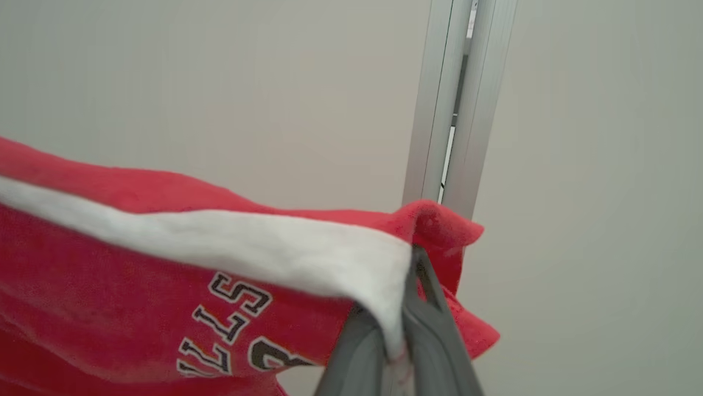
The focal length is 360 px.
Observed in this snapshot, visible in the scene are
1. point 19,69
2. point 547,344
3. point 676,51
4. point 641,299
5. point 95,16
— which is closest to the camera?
point 676,51

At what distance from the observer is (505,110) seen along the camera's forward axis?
337 mm

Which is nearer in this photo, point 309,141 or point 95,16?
point 309,141

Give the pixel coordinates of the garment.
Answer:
[106, 313]

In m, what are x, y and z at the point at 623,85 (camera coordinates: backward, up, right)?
(-0.294, 0.099, 0.237)

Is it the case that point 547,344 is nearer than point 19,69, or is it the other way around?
point 547,344

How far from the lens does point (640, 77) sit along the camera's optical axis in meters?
0.288

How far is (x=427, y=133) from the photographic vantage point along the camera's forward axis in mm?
358

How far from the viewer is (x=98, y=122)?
50.7 centimetres

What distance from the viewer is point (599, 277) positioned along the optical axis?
32.6 centimetres

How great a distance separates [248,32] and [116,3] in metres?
0.182

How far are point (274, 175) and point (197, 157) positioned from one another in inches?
4.10

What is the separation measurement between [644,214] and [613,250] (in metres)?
0.043

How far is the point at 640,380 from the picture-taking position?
0.324 m

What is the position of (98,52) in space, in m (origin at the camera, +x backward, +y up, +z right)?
(-0.485, 0.177, -0.308)

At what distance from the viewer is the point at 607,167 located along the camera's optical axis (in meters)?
0.309

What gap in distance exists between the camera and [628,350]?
0.324 metres

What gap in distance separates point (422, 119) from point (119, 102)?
1.254ft
